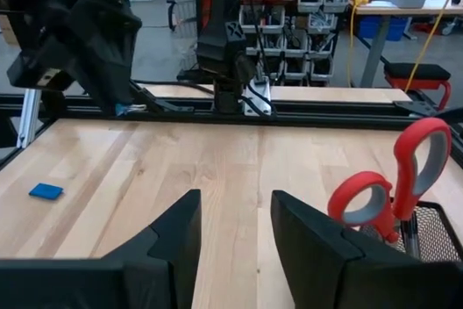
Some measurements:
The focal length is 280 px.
Input: if the hand moves 6 cm straight ahead, does it still fall short of the organizer near [438, 241]
Output: yep
Input: Tell me whether the jaws would still fall short of the scissors once pushed 4.3 cm along their axis.
Output: yep
Input: how much do we shift the wrist sideways to center the fingers on the scissors
Output: right: 10.0 cm
Input: left/right + up/down from the gripper axis to the organizer near [438, 241]
Output: right: 17.5 cm, then down: 9.1 cm
